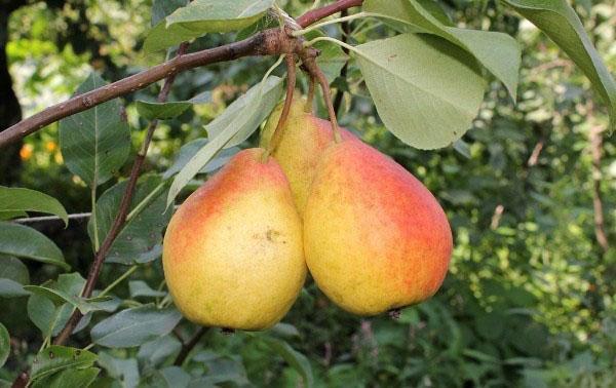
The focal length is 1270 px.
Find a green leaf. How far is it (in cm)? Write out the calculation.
Position in the image: (422, 87)
Endpoints: (366, 43), (470, 125)
Size in pixels = √((470 - 366)² + (125 - 43)²) = 132 px
Physical size ≈ 6.6 cm
Distance = focal length × physical size / size in pixels = 1270 × 6.6 / 132 = 63.5 cm
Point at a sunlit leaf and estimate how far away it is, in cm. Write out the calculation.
Position in the image: (231, 128)
Endpoints: (167, 205), (280, 78)
Size in pixels = √((280 - 167)² + (205 - 78)²) = 170 px
Physical size ≈ 8.6 cm
Distance = focal length × physical size / size in pixels = 1270 × 8.6 / 170 = 64.2 cm
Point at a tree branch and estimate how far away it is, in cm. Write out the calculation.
Position in the image: (121, 210)
Endpoints: (60, 344), (187, 44)
Size in pixels = √((187 - 60)² + (344 - 44)²) = 326 px
Physical size ≈ 20.1 cm
Distance = focal length × physical size / size in pixels = 1270 × 20.1 / 326 = 78.3 cm
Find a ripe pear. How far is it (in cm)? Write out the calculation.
Position in the image: (236, 246)
Endpoints: (222, 326), (257, 148)
Size in pixels = √((257 - 222)² + (326 - 148)²) = 181 px
Physical size ≈ 8.7 cm
Distance = focal length × physical size / size in pixels = 1270 × 8.7 / 181 = 61.0 cm
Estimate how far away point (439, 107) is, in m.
0.62
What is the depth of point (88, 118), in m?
0.80
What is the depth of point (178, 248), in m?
0.62
